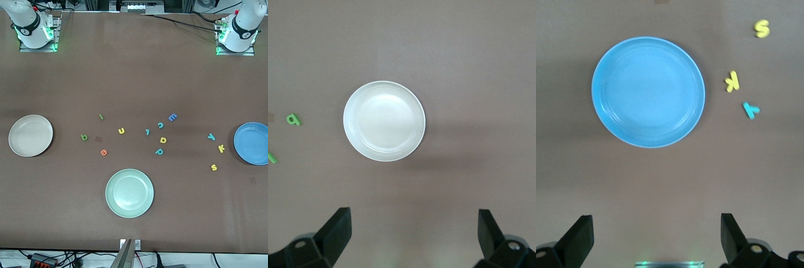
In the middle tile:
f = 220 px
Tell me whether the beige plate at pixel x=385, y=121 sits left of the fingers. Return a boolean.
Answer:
true
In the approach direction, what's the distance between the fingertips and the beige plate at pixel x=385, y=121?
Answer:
approx. 38.7 centimetres
